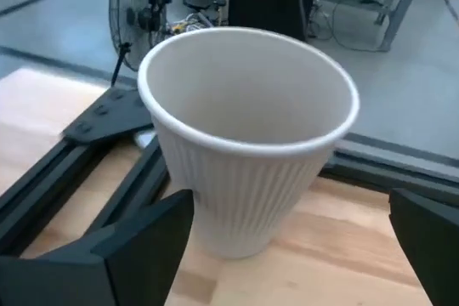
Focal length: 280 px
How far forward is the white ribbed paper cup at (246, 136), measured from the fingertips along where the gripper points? 5 cm
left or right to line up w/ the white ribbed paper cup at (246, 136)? left
